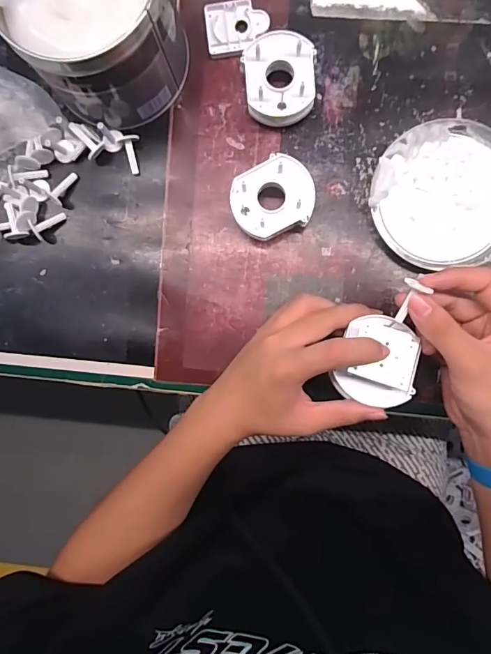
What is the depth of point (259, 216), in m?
0.353
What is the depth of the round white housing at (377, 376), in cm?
31.4
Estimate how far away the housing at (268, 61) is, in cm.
36.3
